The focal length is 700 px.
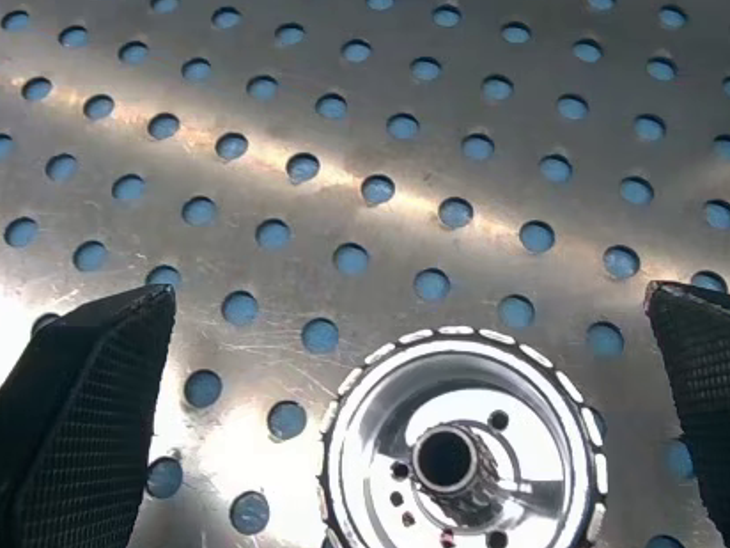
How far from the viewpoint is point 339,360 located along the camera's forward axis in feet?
0.436

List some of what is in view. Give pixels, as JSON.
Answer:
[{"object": "roller", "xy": [465, 474]}]

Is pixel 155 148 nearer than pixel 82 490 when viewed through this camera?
No

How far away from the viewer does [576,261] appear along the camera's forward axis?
142 mm

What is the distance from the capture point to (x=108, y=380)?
77 mm

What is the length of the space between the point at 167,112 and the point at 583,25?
0.332ft

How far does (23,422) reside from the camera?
65 millimetres

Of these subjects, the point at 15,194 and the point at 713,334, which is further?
the point at 15,194

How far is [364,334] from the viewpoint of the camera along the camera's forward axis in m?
0.135

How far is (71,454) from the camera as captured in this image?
0.223 ft

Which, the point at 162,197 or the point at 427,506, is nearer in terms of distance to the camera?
the point at 427,506

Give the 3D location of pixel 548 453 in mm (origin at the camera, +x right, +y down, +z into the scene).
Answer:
(30, 29, 119)

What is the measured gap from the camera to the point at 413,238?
14.4 centimetres

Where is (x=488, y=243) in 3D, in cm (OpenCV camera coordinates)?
(2.5, -0.6, 14.3)

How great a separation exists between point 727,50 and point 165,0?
13.8 centimetres

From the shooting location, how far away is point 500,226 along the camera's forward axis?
0.476 ft

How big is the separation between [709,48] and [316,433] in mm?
127

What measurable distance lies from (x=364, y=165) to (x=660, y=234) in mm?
62
